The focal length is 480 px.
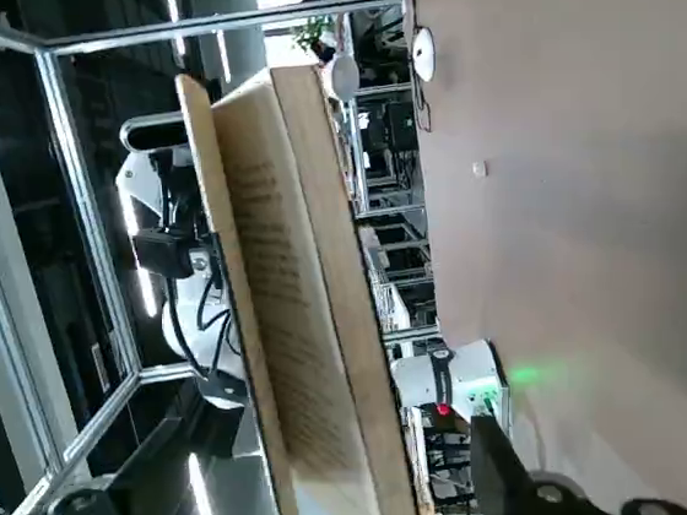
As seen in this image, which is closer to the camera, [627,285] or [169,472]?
[169,472]

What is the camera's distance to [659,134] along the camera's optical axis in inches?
17.27

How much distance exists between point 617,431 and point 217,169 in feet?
2.055

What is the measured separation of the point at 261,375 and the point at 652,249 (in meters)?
0.461

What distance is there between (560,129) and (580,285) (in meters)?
0.215

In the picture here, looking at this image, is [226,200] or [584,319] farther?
[584,319]

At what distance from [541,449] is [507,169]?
52.1 cm

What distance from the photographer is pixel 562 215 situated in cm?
66.1

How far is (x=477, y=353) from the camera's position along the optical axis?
109.0 centimetres

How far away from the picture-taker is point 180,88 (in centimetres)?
16.2

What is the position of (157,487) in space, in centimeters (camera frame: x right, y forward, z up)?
(-4.6, 11.9, -5.7)

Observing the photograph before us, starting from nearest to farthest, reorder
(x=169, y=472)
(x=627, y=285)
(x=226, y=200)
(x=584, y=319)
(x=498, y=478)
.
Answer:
(x=498, y=478)
(x=169, y=472)
(x=226, y=200)
(x=627, y=285)
(x=584, y=319)

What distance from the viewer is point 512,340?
0.957 metres

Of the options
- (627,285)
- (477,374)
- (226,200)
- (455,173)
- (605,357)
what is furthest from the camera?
(455,173)

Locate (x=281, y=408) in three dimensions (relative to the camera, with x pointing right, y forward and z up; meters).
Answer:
(-0.024, 0.185, -0.059)

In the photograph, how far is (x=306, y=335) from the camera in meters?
0.156

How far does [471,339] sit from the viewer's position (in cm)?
130.3

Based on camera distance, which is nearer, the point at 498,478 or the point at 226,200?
the point at 498,478

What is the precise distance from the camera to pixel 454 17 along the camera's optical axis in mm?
1028

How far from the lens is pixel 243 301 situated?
17.4cm

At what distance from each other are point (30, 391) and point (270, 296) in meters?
1.314

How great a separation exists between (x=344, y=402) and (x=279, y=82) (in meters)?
0.099

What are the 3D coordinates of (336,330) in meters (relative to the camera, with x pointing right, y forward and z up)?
(-0.002, 0.145, -0.022)
